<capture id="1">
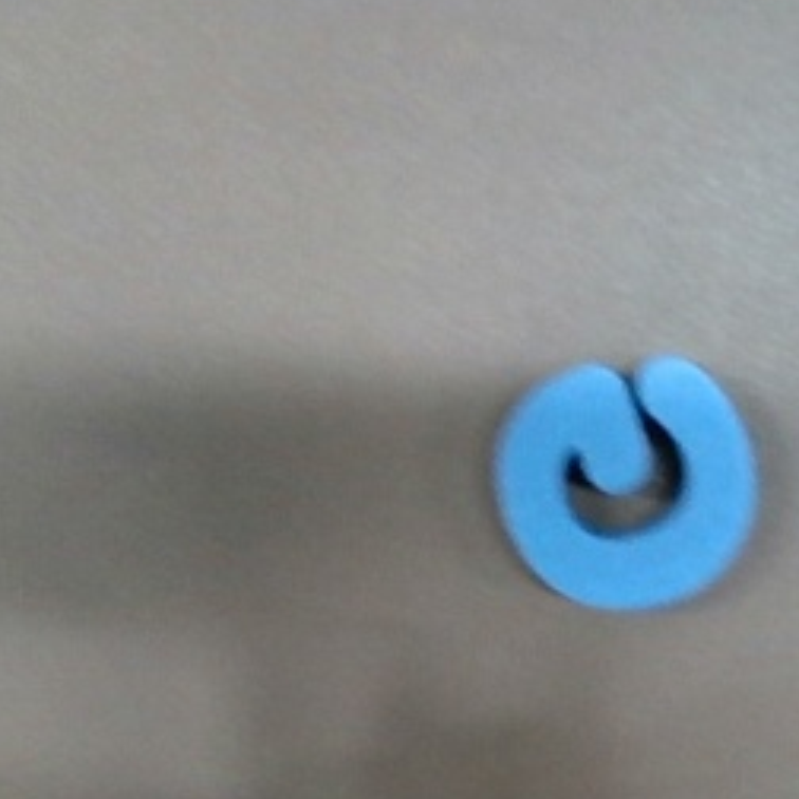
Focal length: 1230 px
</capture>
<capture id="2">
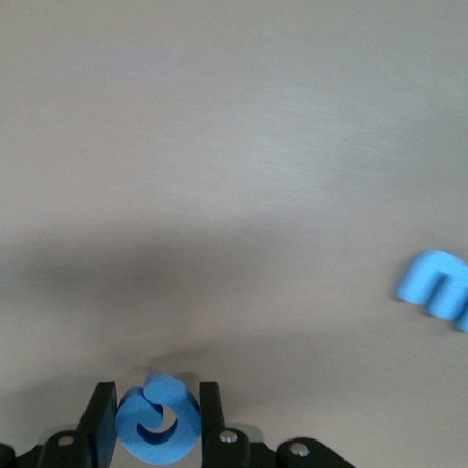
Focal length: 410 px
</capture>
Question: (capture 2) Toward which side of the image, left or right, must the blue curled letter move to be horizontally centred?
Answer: right

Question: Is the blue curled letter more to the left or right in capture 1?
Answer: right

